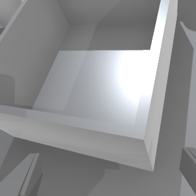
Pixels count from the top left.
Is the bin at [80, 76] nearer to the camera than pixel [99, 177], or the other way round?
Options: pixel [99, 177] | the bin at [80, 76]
pixel [99, 177]
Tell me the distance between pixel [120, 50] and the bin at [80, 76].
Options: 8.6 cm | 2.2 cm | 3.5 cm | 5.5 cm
5.5 cm
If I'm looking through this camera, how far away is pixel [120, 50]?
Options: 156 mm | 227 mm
227 mm
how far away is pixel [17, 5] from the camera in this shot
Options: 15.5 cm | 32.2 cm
32.2 cm
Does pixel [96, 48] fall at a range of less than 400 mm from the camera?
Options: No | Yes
Yes
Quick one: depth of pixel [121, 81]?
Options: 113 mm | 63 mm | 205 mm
205 mm
